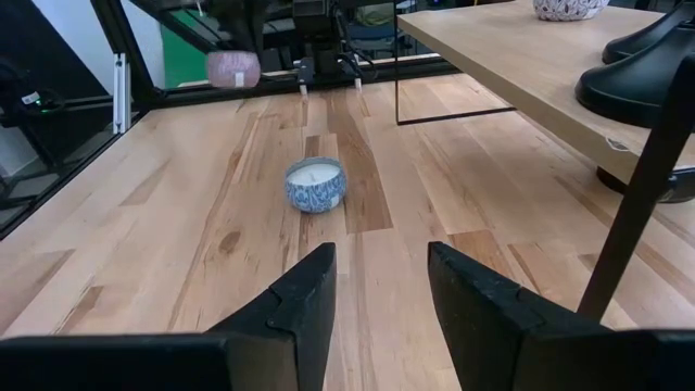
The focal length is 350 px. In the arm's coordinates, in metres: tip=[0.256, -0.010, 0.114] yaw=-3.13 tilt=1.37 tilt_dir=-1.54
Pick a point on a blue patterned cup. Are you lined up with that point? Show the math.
Blue patterned cup: at (315, 177)
Where the gripper would land, going straight down: below the picture
Error right in the picture ≈ -0.062 m
Error up in the picture ≈ 0.231 m
Picture right, in the arm's axes = (cos(yaw), sin(yaw)) = (cos(-3.13), sin(-3.13)) = (-1.000, -0.012)
Picture up, in the arm's axes = (-sin(yaw), cos(yaw)) = (0.012, -1.000)
Move = error right × picture right + error up × picture up = -0.062 × (-1.000, -0.012) + 0.231 × (0.012, -1.000) = (0.065, -0.230) m
Goal = tip + move = (0.256, -0.010) + (0.065, -0.230) = (0.321, -0.240) m
Length of the move = √(0.065² + (-0.230)²) = 0.239 m
Lined up (within 0.02 m)? 0.239 ≥ 0.02, so no
